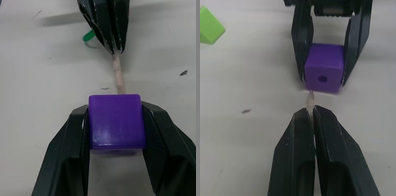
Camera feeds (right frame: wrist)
> In the actual world, the surface at x=312, y=78 is how far from the purple cube @ x=324, y=73 (mm)? Answer in JSON.
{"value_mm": 11}
> Guess how far the purple cube @ x=324, y=73 is from the lens. (in mm) Answer in JSON.
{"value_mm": 123}
> Which is at less depth: the surface at x=200, y=32 or the surface at x=312, y=86? Answer in JSON.
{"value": "surface at x=312, y=86"}
> At what distance from the camera does the surface at x=312, y=78 appear (mm)? Answer in JSON.
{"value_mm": 129}
> Tell me the distance between the camera and the surface at x=312, y=63. (in mm) Answer in JSON.
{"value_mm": 121}
> Is the surface at x=357, y=153 less than 100 millimetres away from where the picture was taken? Answer in JSON.
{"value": true}
> how far is the surface at x=357, y=153 from the surface at x=200, y=32 in real life
(in mm) Answer in JSON.
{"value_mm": 196}
> Where along the depth axis is the surface at x=363, y=7, counting from the camera (mm)? Answer in JSON.
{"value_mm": 121}
